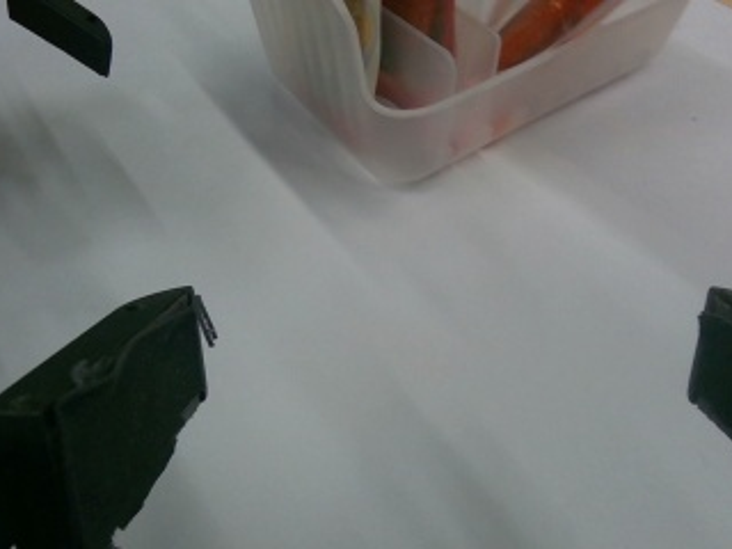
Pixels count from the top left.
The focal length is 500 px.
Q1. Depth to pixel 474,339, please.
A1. Approximately 19.2 cm.

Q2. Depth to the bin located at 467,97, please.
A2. Approximately 20.3 cm.

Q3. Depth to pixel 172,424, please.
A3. Approximately 7.8 cm.

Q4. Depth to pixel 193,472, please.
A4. Approximately 17.1 cm.

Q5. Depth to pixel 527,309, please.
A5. Approximately 19.9 cm.

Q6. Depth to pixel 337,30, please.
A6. Approximately 18.9 cm.

